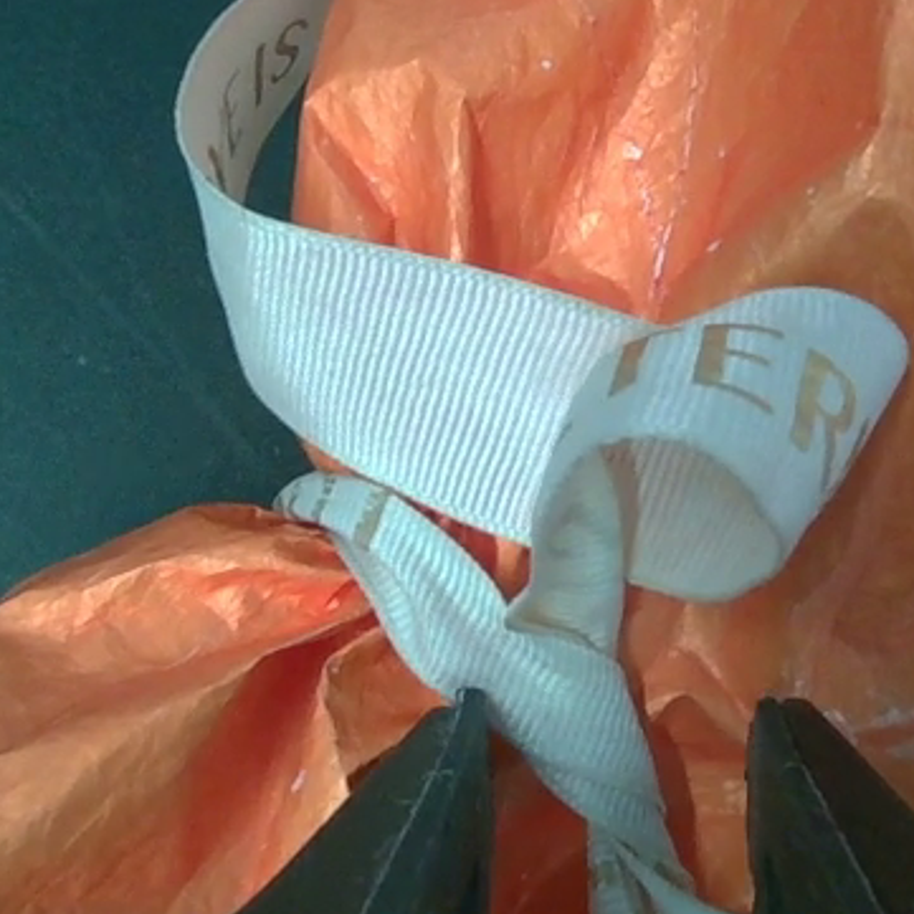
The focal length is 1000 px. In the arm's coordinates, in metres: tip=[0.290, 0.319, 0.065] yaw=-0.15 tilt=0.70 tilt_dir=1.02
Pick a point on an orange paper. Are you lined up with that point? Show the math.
Orange paper: pixel (717, 89)
Spot straight below the gripper: (616, 751)
Error right in the picture ≈ 0.012 m
Error up in the picture ≈ 0.072 m
Picture right, in the arm's axes = (cos(yaw), sin(yaw)) = (cos(-0.15), sin(-0.15)) = (0.989, -0.149)
Picture up, in the arm's axes = (-sin(yaw), cos(yaw)) = (0.149, 0.989)
Move = error right · picture right + error up · picture up = 0.012 · (0.989, -0.149) + 0.072 · (0.149, 0.989) = (0.023, 0.069) m
Target = tip + move = (0.290, 0.319) + (0.023, 0.069) = (0.313, 0.388) m
Length of the move = √(0.023² + 0.069²) = 0.073 m
Lined up (within 0.02 m)? 0.073 ≥ 0.02, so no
